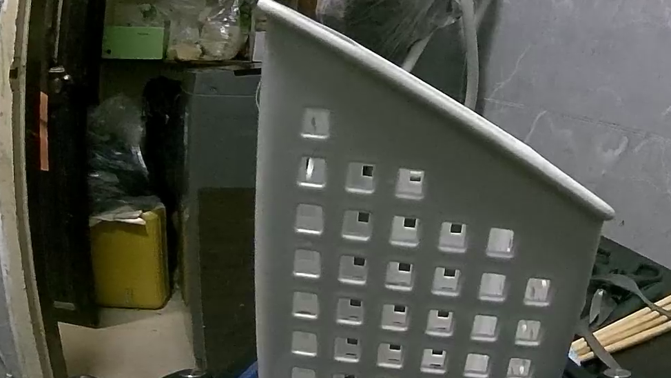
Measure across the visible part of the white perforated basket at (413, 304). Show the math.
Real span ≈ 6.6 cm
Edge pixels: (255, 247), (595, 255)
Span in pixels = √((595 − 255)² + (255 − 247)²) = 340 px
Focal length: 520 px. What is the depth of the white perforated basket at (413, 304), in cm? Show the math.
Depth = focal length × real span ÷ span in pixels = 520 × 6.6 ÷ 340 = 10.1 cm
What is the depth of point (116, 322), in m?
1.58
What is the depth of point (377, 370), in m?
0.10
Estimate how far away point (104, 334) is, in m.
1.50
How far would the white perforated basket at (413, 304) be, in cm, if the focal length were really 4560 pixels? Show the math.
Depth = focal length × real span ÷ span in pixels = 4560 × 6.6 ÷ 340 = 88.5 cm
